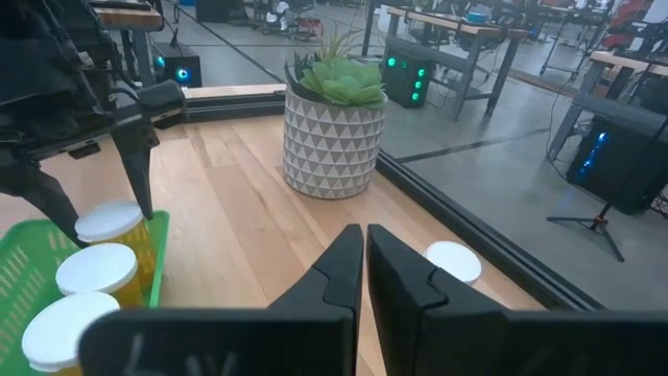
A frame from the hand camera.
Can you see whether the basket at column 36, row 247 or the white patterned pot at column 330, row 134 is farther from the camera?
a) the white patterned pot b) the basket
a)
the white patterned pot at column 330, row 134 how wide
a) 5.8 cm b) 12.2 cm
b)
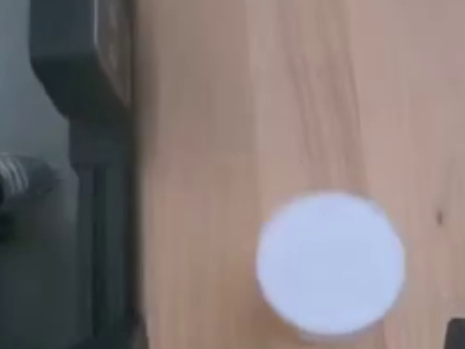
the white cap at column 331, row 249 how wide
a) 2.7 cm b) 4.5 cm
b)
